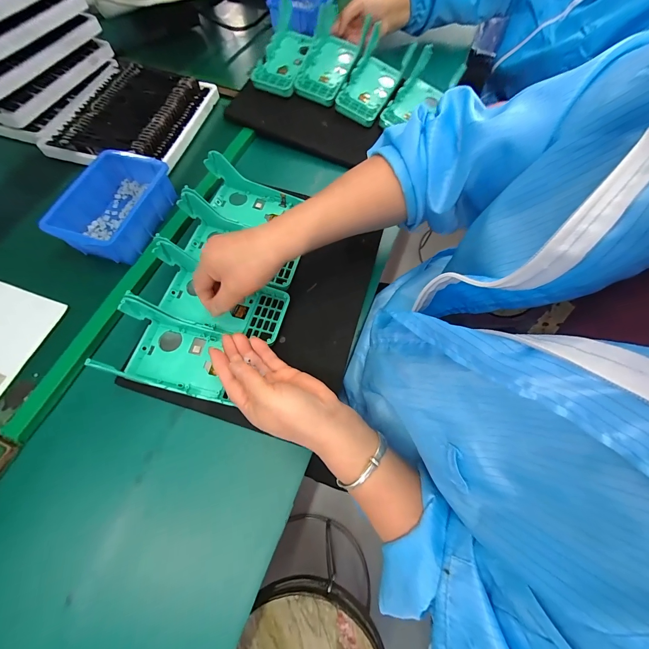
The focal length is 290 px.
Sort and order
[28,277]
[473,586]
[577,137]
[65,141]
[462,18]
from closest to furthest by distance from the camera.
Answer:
1. [577,137]
2. [473,586]
3. [28,277]
4. [65,141]
5. [462,18]

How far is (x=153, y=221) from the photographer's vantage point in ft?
1.31

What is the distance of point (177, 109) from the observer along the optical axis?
489 mm

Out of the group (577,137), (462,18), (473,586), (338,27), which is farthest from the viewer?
(462,18)

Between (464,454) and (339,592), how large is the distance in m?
0.49

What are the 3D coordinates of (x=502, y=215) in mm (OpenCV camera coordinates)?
(143, -87, 237)

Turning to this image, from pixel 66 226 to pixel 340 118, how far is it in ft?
1.46

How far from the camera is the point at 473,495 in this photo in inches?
8.33

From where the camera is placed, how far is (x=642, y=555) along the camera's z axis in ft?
0.43

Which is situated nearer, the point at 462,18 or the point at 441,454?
the point at 441,454

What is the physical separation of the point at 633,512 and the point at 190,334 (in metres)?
0.39

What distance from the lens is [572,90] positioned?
21.2 centimetres

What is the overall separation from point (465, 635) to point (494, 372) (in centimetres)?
19.7

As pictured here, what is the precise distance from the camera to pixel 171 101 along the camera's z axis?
1.596 ft

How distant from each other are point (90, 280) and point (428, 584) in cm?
48.9

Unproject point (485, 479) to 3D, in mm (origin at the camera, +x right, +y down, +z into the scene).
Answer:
(110, 105, 200)

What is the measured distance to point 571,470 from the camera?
0.522ft

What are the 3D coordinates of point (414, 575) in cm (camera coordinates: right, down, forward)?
(7.2, 20.0, 23.6)

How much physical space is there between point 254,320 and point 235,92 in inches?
18.45

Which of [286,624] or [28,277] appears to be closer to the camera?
[28,277]

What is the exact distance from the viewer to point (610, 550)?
14.0 centimetres

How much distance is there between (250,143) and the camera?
1.635 feet
